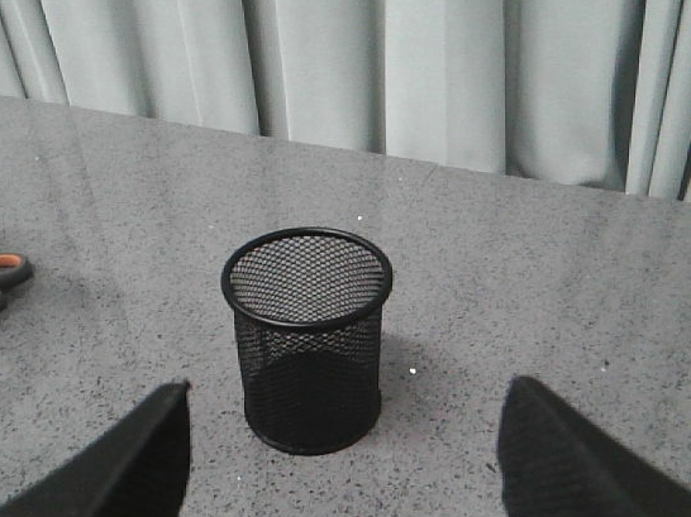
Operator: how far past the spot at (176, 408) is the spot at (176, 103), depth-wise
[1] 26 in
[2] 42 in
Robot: [1] 26 in
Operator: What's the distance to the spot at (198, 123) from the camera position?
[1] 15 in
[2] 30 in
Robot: [2] 30 in
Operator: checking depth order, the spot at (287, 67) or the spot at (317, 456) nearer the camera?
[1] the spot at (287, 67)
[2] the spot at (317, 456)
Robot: [2] the spot at (317, 456)
